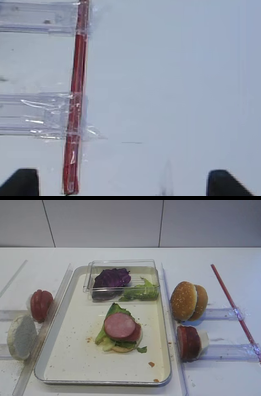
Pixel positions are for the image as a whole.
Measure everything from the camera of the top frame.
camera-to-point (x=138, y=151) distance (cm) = 31.9
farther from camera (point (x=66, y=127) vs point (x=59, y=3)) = point (x=59, y=3)
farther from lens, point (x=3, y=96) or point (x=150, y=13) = point (x=150, y=13)
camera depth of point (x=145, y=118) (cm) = 33.7
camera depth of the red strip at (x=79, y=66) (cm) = 36.2
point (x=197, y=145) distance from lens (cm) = 32.6
